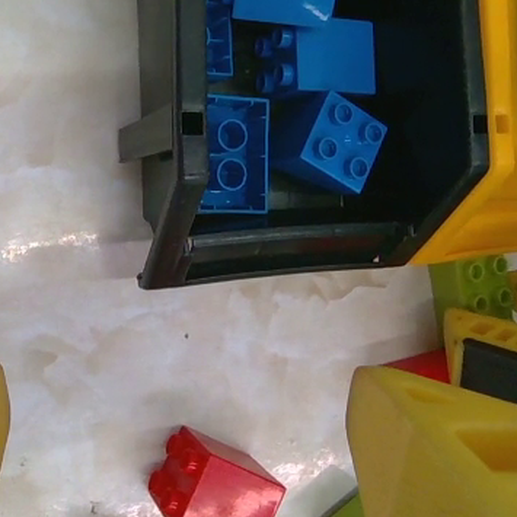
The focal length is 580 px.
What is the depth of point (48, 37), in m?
0.236
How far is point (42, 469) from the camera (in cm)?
22.9
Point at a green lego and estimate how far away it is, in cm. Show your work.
Position in the image: (472, 284)
Edges: (434, 298), (510, 285)
Size in the image = sqrt((510 - 434)**2 + (298 - 285)**2) = 77 px
True size ~ 3.8 cm
Distance from the camera = focal length * true size / size in the image = 580 * 3.8 / 77 = 28.6 cm
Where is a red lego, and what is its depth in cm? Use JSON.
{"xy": [210, 485], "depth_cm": 21.8}
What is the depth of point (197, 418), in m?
0.251
